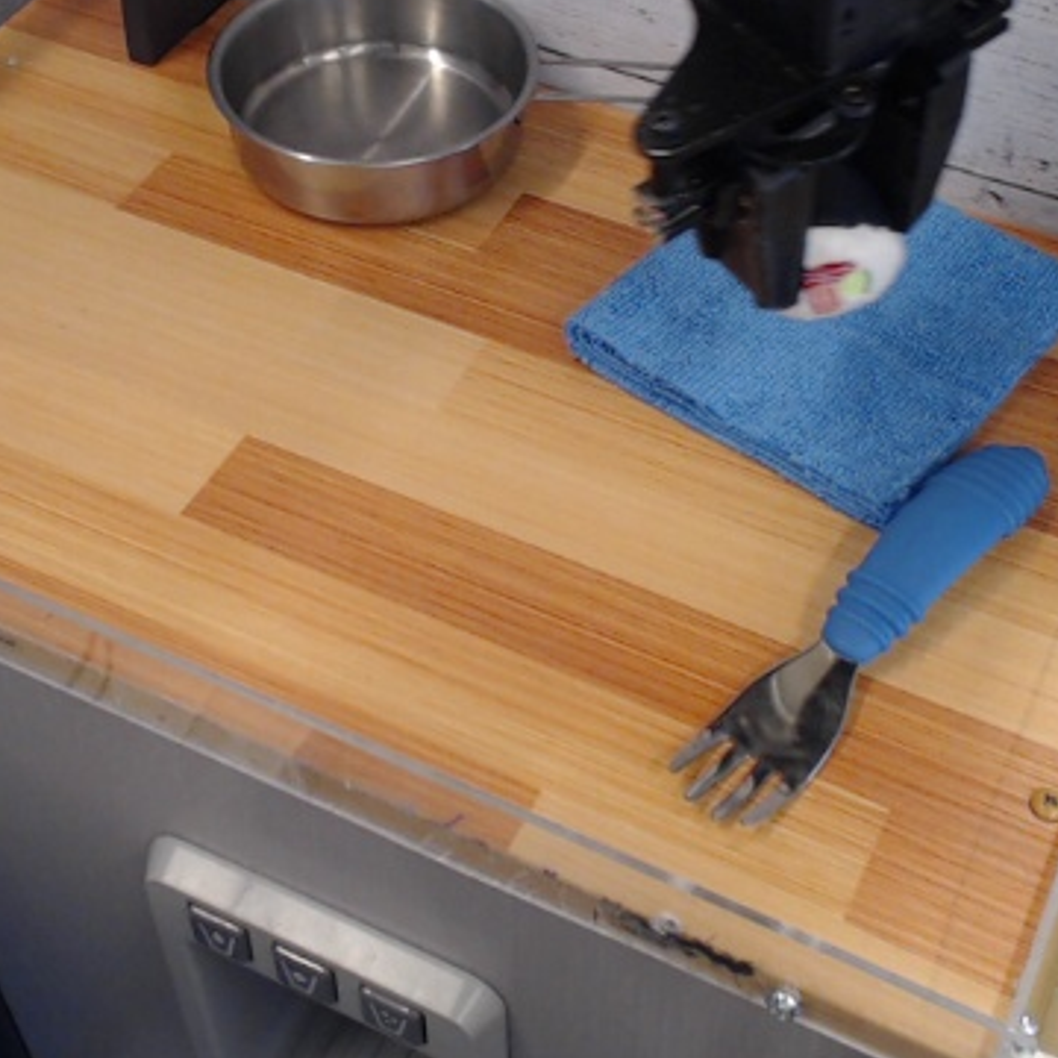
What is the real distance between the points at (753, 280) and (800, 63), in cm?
5.4
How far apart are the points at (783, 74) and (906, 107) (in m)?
0.049
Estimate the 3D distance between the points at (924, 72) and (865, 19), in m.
0.037
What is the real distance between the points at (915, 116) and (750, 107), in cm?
5.8
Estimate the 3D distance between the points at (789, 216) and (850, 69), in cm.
3.5
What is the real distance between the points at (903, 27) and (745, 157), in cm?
4.2
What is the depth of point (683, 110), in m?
0.356
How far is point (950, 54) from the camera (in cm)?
38.2
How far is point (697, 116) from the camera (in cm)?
35.4
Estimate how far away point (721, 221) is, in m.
0.405
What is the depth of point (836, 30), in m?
0.349
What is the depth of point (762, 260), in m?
0.385
